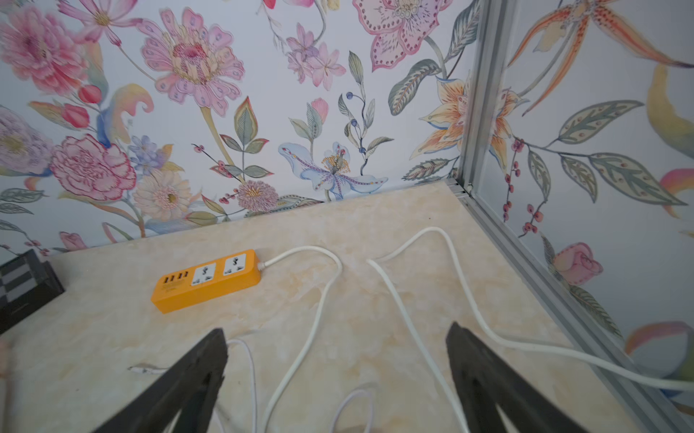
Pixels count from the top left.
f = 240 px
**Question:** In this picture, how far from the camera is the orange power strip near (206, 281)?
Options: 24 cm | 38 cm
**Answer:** 38 cm

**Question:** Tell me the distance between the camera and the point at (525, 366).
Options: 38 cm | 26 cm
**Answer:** 26 cm

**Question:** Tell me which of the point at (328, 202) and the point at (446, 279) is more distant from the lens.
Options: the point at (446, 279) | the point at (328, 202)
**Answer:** the point at (328, 202)

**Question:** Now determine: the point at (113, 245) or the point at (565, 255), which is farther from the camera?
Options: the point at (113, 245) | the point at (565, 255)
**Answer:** the point at (113, 245)

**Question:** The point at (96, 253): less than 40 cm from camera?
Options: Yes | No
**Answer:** No

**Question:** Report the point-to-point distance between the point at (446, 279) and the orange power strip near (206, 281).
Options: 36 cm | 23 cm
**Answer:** 36 cm

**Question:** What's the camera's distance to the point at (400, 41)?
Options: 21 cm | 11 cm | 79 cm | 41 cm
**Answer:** 41 cm

